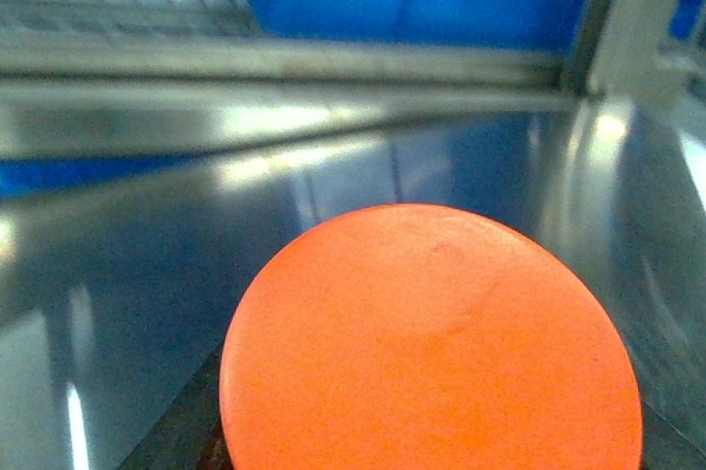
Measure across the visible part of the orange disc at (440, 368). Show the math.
Actual size ≈ 5.0 cm
Edges: (221, 368), (631, 368)
Size in the image = 631 - 221 = 410 px
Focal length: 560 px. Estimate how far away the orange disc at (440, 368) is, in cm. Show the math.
Distance = focal length · actual size / size in the image = 560 · 5.0 / 410 = 6.8 cm
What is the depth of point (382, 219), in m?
0.074
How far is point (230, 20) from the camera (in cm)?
54.5
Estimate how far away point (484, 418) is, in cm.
6.1
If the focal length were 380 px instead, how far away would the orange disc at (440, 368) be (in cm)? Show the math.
Distance = focal length · actual size / size in the image = 380 · 5.0 / 410 = 4.6 cm
